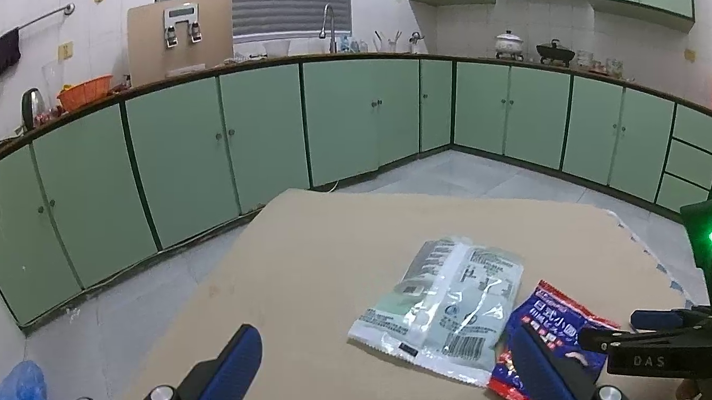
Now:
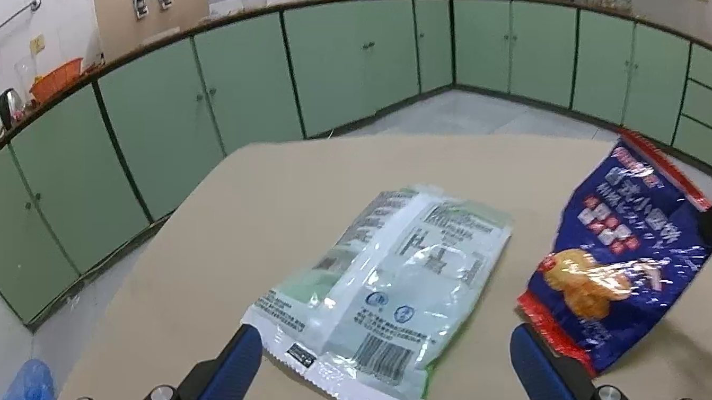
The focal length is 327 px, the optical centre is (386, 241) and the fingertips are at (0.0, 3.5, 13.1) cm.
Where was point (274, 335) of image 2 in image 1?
[383, 339]
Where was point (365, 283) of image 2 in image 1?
[442, 300]
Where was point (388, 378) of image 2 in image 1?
[470, 356]
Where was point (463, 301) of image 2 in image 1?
[506, 309]
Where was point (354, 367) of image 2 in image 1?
[445, 353]
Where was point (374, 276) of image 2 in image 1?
[447, 295]
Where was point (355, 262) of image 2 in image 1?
[432, 288]
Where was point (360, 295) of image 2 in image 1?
[441, 308]
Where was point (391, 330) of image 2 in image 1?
[465, 329]
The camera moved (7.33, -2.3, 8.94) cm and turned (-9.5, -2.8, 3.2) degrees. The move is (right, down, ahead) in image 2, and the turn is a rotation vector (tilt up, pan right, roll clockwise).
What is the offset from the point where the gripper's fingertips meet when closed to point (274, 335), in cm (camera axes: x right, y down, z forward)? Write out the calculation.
Match in image 1: (383, 339)
Lens distortion: small
With the camera's turn undone = (383, 339) rotated by (9.5, 2.8, -3.2) degrees = (403, 282)
Parallax in x = 403 - 274 = 129 px
Pixels from centre = 403 - 386 = 17 px
Depth = (focal length * move right - pixels from centre * move ahead) / parallax = (327 * 7.33 - 17 * 8.94) / 129 = (2396.91 - 151.98) / 129 = 2244.93 / 129 = 17.4 cm
Right of the camera: about -6.4 cm
Down from the camera: about 5.4 cm
From the fingertips = (right, down, depth) - fingertips = (-6.4, 5.4, 17.4) - (0.0, 3.5, 13.1) = (-6.4, 1.9, 4.3) cm
Between the fingers? no
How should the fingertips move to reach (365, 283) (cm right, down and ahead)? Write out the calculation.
Match in image 1: (442, 300)
Lens distortion: small
With the camera's turn undone = (442, 300) rotated by (9.5, 2.8, -3.2) degrees = (459, 242)
Parallax in x = 459 - 365 = 94 px
Pixels from centre = 459 - 386 = 73 px
Depth = (focal length * move right - pixels from centre * move ahead) / parallax = (327 * 7.33 - 73 * 8.94) / 94 = (2396.91 - 652.62) / 94 = 1744.29 / 94 = 18.6 cm
Right of the camera = (x - centre x) * depth / focal length = (365 - 386) * 18.6 / 327 = -1.2 cm
Down from the camera = (y - centre y) * depth / focal length = (283 - 241) * 18.6 / 327 = 2.4 cm
From the fingertips = (right, down, depth) - fingertips = (-1.2, 2.4, 18.6) - (0.0, 3.5, 13.1) = (-1.2, -1.1, 5.5) cm
Between the fingers? no
